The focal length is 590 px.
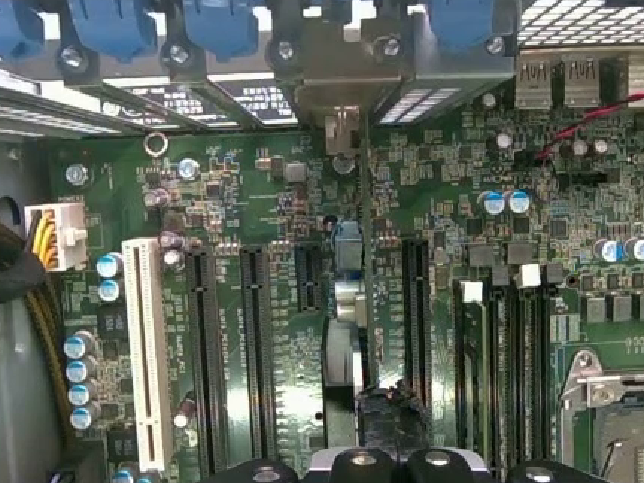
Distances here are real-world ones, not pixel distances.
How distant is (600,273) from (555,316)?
25 mm

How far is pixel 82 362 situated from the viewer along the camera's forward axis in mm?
224

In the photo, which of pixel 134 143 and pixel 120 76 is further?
pixel 134 143

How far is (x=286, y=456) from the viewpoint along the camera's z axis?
0.767ft

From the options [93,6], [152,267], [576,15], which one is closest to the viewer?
[93,6]

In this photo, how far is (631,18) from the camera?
14.9 centimetres

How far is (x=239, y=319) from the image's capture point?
229 millimetres

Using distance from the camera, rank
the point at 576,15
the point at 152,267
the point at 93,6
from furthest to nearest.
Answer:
the point at 152,267
the point at 576,15
the point at 93,6

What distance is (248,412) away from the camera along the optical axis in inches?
9.14

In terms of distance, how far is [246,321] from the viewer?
0.23 meters

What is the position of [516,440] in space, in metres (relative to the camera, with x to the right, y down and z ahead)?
(0.078, 0.080, 0.232)

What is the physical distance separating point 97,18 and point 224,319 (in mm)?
147

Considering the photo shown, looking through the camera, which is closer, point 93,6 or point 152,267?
point 93,6

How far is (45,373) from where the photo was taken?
0.753 ft

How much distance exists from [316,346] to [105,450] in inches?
3.56

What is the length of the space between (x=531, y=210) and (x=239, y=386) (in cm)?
13.2

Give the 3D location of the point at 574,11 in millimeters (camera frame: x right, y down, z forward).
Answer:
(63, -58, 141)

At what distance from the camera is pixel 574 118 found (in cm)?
21.8

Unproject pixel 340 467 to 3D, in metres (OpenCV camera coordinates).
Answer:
(0.003, 0.041, 0.106)

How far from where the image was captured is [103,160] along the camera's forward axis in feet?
0.73

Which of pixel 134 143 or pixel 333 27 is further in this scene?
pixel 134 143

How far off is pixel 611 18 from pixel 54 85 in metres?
0.14
